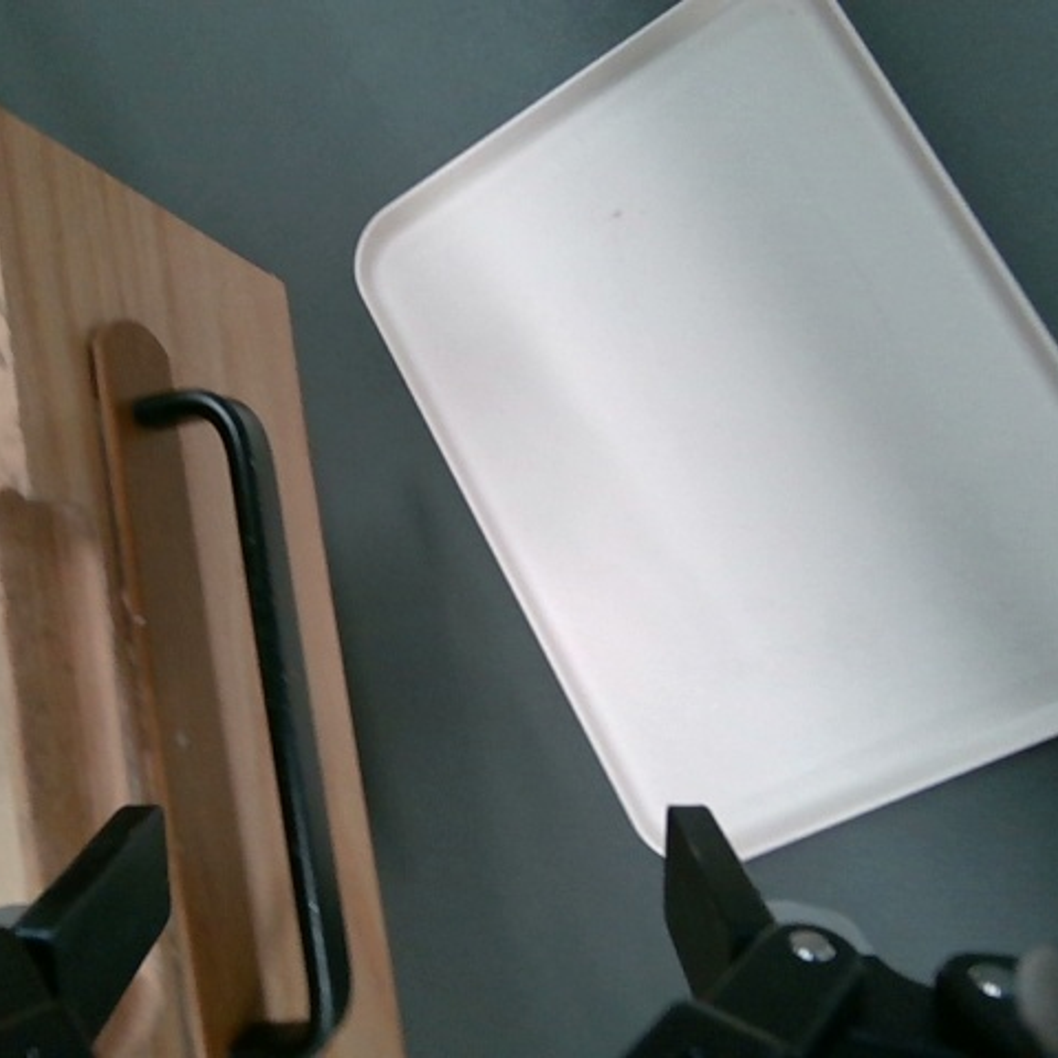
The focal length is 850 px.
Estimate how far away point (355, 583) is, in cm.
48.1
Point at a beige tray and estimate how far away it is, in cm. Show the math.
Location: (759, 441)
Endpoints: (587, 69), (953, 776)
Size in the image = √((953 - 587)² + (776 - 69)²) = 796 px
True size ≈ 39.3 cm
Depth = focal length · true size / size in the image = 850 · 39.3 / 796 = 42.0 cm
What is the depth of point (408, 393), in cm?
47.1
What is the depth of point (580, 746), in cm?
44.4
